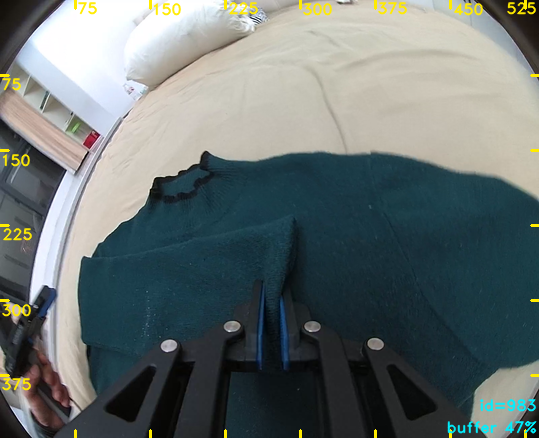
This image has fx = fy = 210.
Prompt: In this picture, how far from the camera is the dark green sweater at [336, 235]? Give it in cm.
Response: 13.5 cm

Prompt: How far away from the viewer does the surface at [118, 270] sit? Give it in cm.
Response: 21.3 cm

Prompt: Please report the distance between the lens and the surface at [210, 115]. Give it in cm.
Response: 32.2 cm

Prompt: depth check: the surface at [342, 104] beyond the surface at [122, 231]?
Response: no

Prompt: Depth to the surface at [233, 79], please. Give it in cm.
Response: 36.7 cm

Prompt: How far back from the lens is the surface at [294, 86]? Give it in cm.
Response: 26.3 cm

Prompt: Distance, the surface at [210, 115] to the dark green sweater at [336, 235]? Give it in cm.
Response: 32.8 cm

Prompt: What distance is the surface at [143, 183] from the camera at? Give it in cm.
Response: 32.5 cm

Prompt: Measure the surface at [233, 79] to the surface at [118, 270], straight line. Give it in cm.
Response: 44.1 cm

